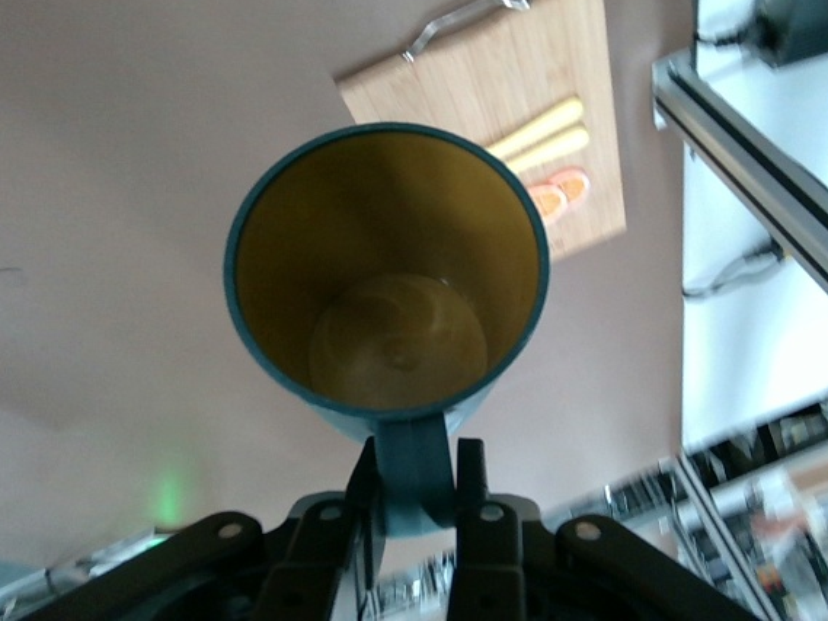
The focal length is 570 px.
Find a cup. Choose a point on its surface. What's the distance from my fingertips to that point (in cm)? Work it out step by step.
Where the fingertips would meet: pixel (423, 491), depth ≈ 16.4 cm
Cup: pixel (386, 272), depth ≈ 19.0 cm
Ahead = object depth - fingertip depth = 19.0 - 16.4 = 2.6 cm
Right of the fingertips ≈ -1.4 cm
Down from the fingertips ≈ -6.4 cm
Total distance = √(ahead² + right² + down²) = √(2.6² + (-1.4)² + (-6.4)²) = 7.0 cm
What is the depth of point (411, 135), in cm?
14.3
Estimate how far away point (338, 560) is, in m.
0.096
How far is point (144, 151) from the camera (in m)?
0.480
